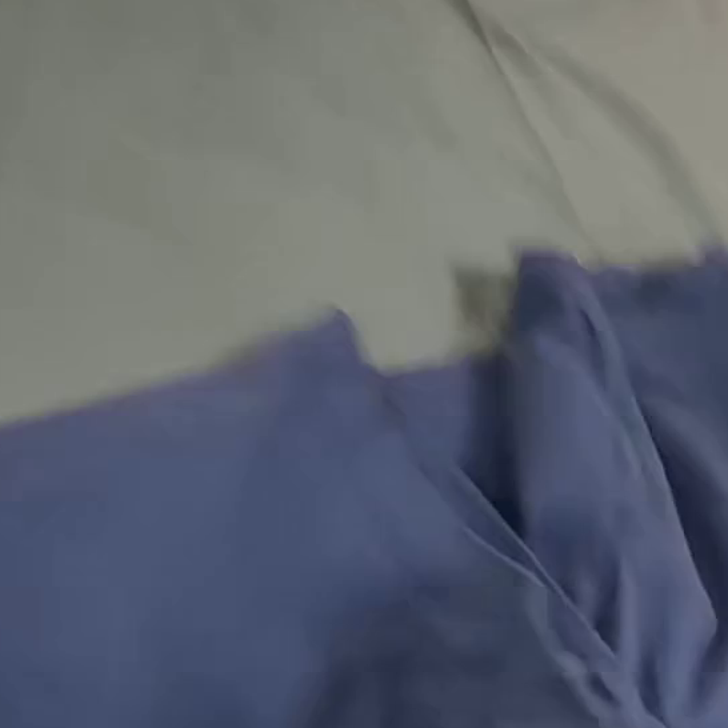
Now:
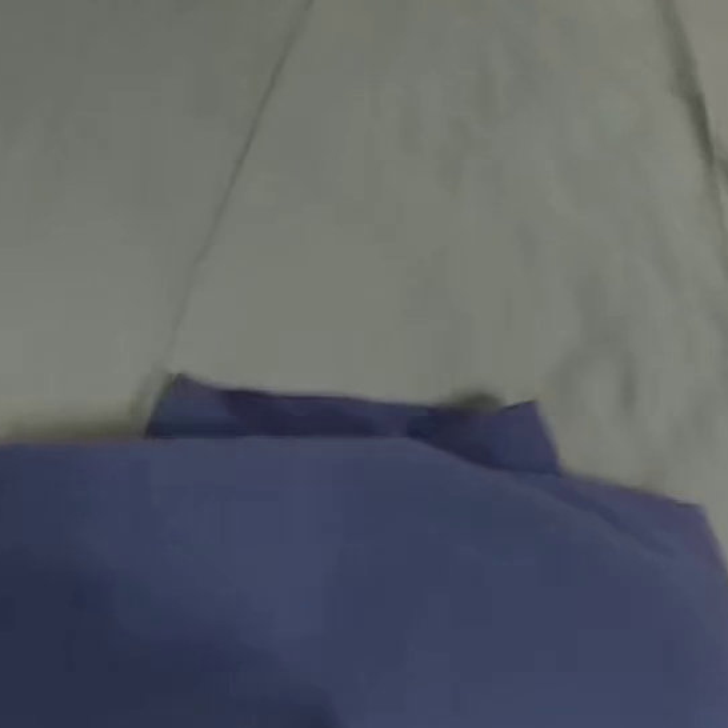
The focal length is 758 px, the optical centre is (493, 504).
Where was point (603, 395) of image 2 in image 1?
[402, 281]
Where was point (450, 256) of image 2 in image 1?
[206, 207]
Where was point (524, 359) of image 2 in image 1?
[304, 273]
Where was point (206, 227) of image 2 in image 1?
out of view
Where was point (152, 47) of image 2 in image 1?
out of view
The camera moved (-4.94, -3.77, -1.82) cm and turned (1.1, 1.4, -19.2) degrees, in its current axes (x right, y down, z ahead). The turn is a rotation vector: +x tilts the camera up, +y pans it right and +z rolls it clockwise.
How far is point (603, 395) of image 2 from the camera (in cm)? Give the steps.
In image 1: (402, 281)
Lens distortion: too large to triangulate
Estimated depth ≈ 26.3 cm
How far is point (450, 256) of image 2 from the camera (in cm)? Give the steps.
In image 1: (206, 207)
Lens distortion: too large to triangulate
Estimated depth ≈ 24.8 cm
